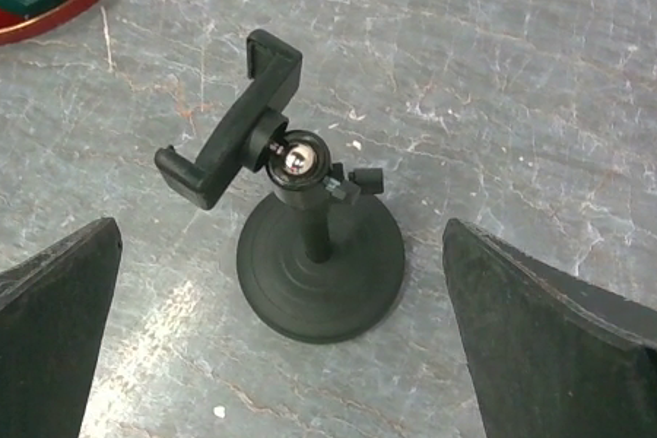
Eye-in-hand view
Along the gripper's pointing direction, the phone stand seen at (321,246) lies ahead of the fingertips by 10 cm.
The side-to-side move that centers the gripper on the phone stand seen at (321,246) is 2 cm to the right.
